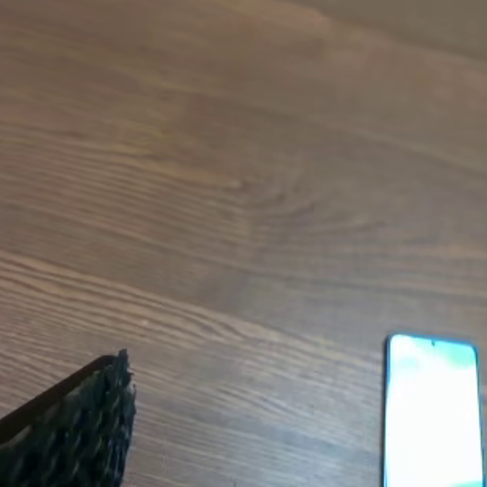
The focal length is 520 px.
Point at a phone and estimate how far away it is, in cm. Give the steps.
Position in the image: (432, 365)
Endpoints: (384, 410), (481, 410)
Size in pixels = 481 - 384 = 97 px
Physical size: about 7.8 cm
Depth = focal length * physical size / size in pixels = 520 * 7.8 / 97 = 41.8 cm
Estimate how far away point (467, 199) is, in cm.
50.4
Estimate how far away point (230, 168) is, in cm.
47.3
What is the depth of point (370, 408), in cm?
38.9
